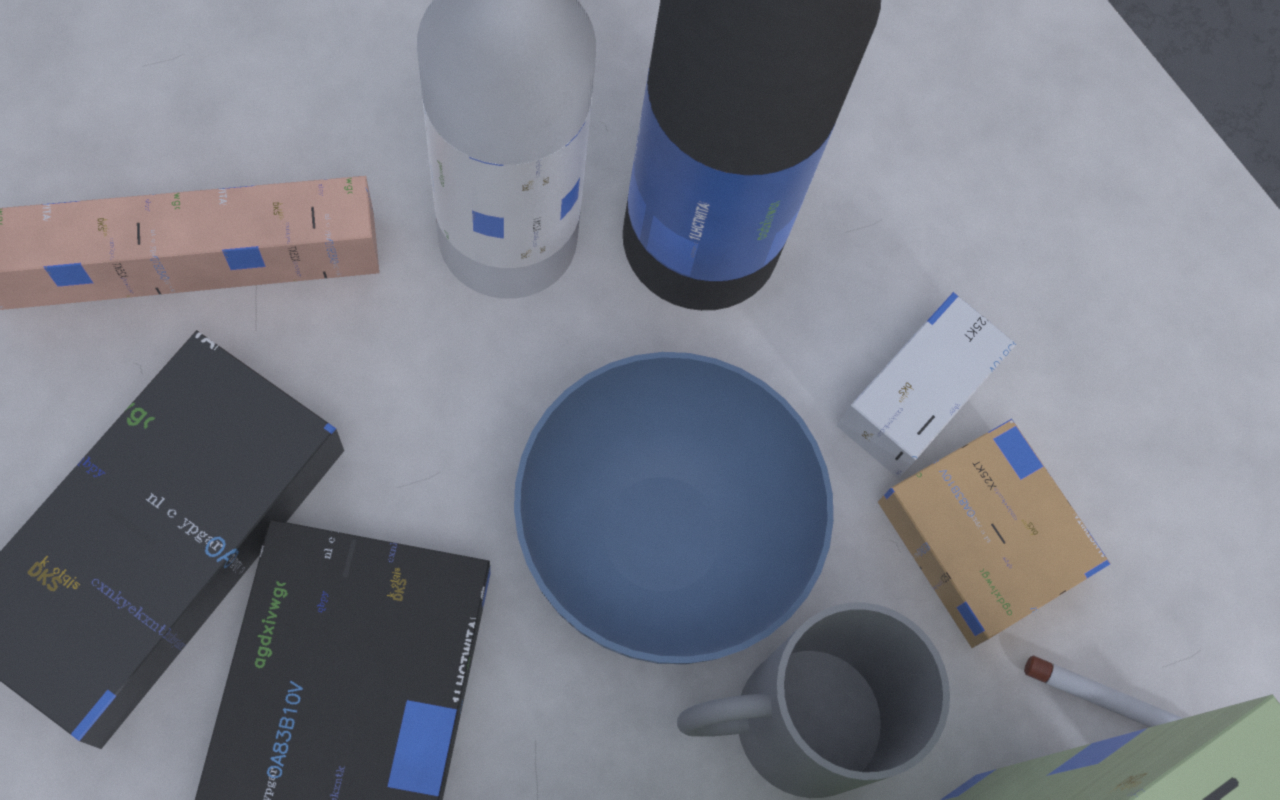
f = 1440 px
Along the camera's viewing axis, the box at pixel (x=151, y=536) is 678 millimeters out.
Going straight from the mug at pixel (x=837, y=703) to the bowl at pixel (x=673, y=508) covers 127 millimeters.
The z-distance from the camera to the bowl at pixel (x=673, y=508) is 740 millimeters.
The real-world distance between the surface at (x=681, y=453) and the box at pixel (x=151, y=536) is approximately 263 millimeters.
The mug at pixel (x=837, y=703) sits 714 millimeters from the camera.
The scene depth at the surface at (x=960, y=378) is 743 millimeters.
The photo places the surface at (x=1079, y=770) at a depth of 525 millimeters.
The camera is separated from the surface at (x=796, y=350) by 779 millimeters.
